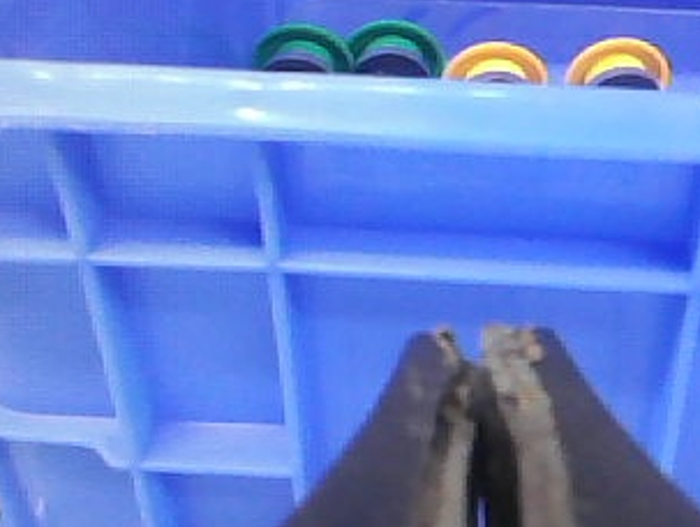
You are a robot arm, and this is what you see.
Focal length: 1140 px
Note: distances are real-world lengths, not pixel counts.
- direct distance pixel x=456, y=229–pixel x=523, y=10: 32.0 centimetres
- estimated 3D distance, pixel x=648, y=82 to pixel x=500, y=190: 23.7 centimetres
- point-to-point distance pixel x=51, y=303–pixel x=17, y=165: 3.0 centimetres
- pixel x=500, y=190 camera depth: 16.8 centimetres
- depth of pixel x=51, y=303: 20.0 centimetres
